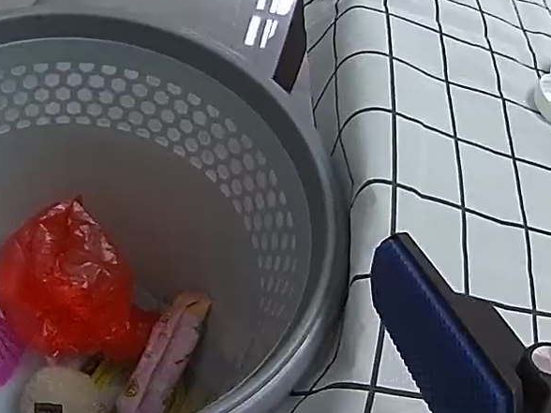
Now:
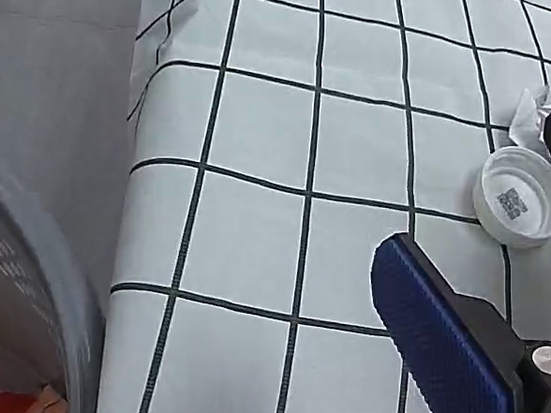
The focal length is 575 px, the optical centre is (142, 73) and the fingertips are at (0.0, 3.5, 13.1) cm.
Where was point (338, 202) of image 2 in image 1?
[466, 90]
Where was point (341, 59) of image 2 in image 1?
[450, 21]
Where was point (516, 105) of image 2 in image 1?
out of view
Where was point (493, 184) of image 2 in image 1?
[545, 95]
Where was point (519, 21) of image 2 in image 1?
[548, 20]
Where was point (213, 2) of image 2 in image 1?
out of view
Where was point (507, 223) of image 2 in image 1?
out of view
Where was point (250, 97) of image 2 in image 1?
[405, 31]
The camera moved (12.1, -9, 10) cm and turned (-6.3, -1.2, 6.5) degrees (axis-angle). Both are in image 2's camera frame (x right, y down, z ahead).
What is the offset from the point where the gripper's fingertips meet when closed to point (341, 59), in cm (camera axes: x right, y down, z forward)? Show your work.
Match in image 1: (450, 21)
Lens distortion: too large to triangulate
Depth ≈ 23.1 cm
Right of the camera ≈ 8.3 cm
Down from the camera ≈ -0.6 cm
Offset = (right, down, depth) - fingertips = (8.3, -0.6, 23.1) - (0.0, 3.5, 13.1) = (8.3, -4.1, 10.0) cm
Between the fingers? no
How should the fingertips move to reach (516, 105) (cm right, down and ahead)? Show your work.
Match in image 1: out of view, so can't triangulate
Depth ≈ 21.4 cm
Right of the camera ≈ 16.5 cm
Down from the camera ≈ 1.4 cm
Offset = (right, down, depth) - fingertips = (16.5, 1.4, 21.4) - (0.0, 3.5, 13.1) = (16.5, -2.1, 8.3) cm
Between the fingers? no
